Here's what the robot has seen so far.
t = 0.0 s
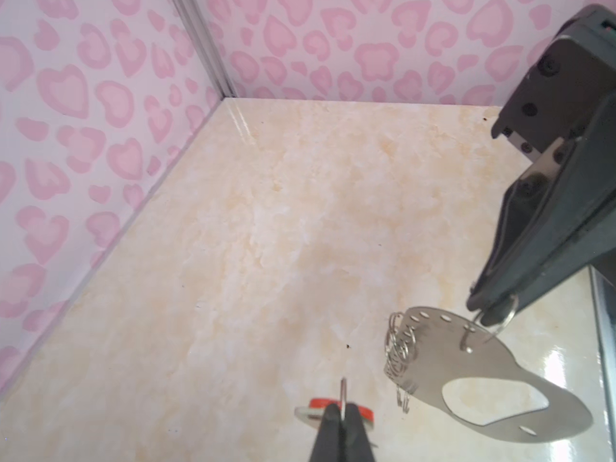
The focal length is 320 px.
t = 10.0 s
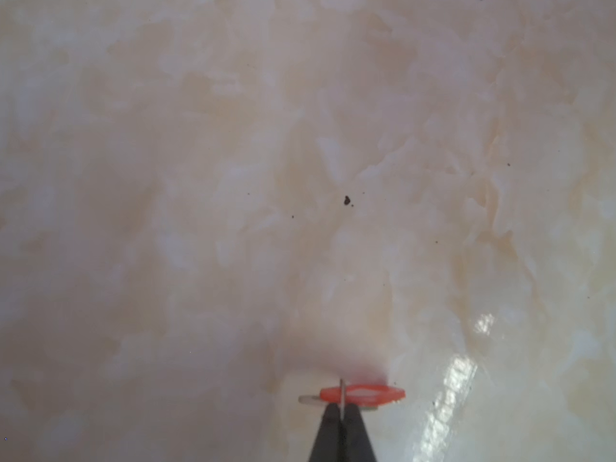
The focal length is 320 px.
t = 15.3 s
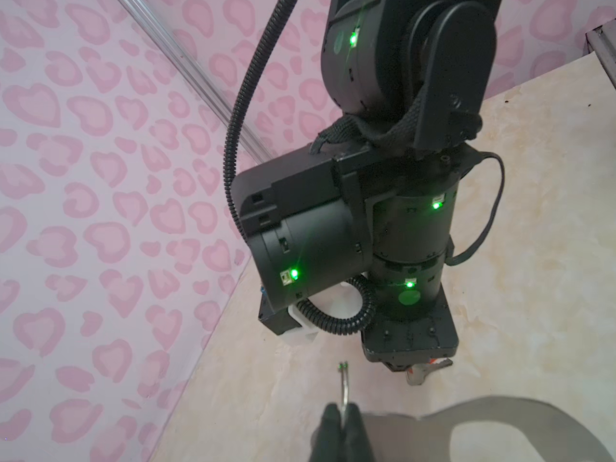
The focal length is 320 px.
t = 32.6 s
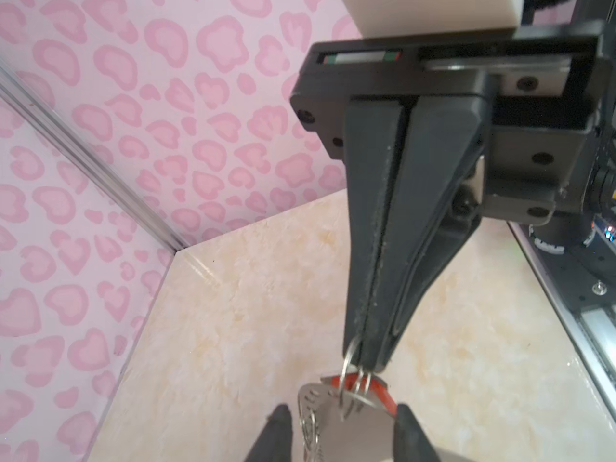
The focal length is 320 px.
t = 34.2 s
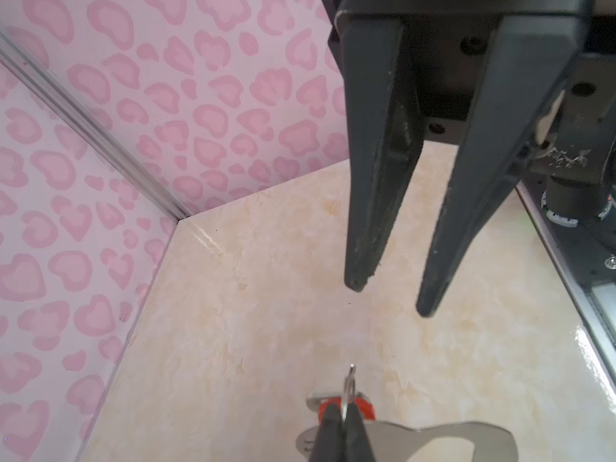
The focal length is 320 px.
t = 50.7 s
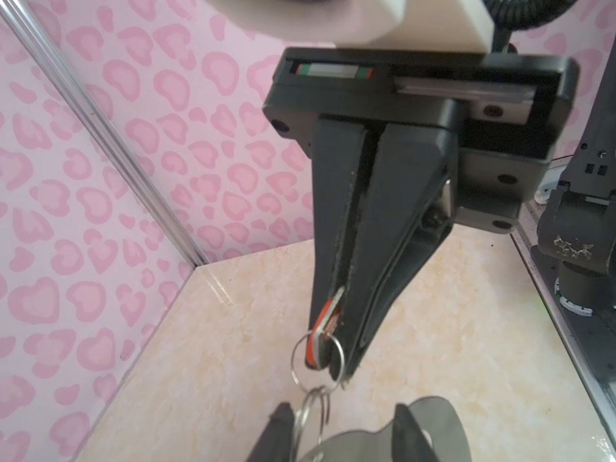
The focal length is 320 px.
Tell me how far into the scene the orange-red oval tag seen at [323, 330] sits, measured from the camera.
Roughly 10.2 cm.
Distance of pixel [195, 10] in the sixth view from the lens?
Roughly 59.1 cm.
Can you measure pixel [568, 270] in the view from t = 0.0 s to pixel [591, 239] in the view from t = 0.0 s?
Roughly 1.1 cm.
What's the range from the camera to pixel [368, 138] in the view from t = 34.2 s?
Roughly 9.9 cm.
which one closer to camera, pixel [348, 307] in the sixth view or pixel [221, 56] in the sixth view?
Pixel [348, 307] in the sixth view.
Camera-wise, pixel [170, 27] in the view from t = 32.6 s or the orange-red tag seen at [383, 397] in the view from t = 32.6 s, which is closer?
The orange-red tag seen at [383, 397] in the view from t = 32.6 s.
